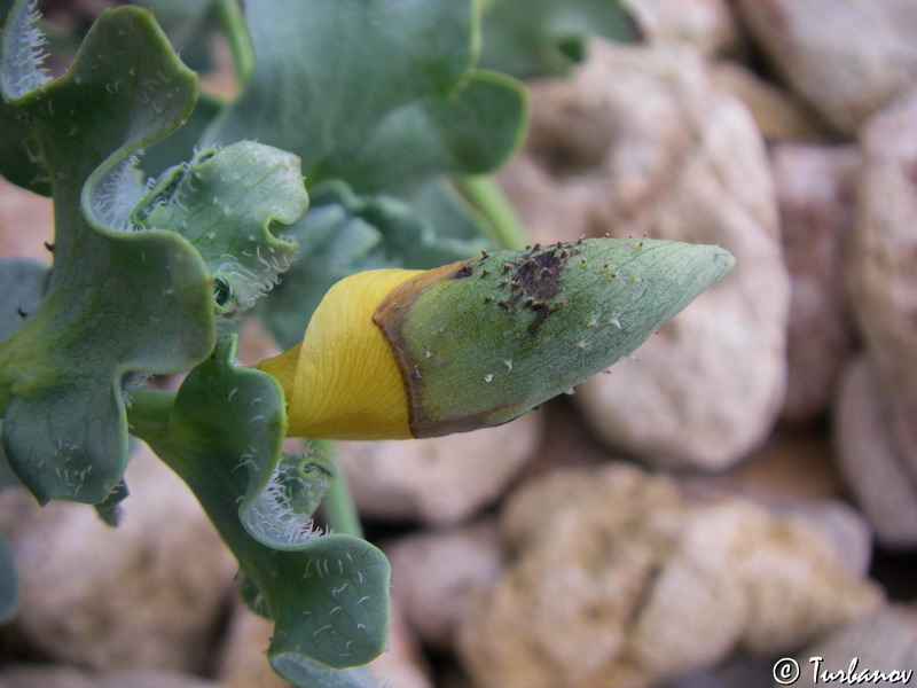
* **the flower bud at pixel (480, 335) / the green leaf at pixel (242, 470) distance (inches):** 0.7
* **estimated width of the yellow petal (inches):** 0.4
* **object width the flower bud (inches):** 0.4
* **the flower bud overall length (inches):** 1.2
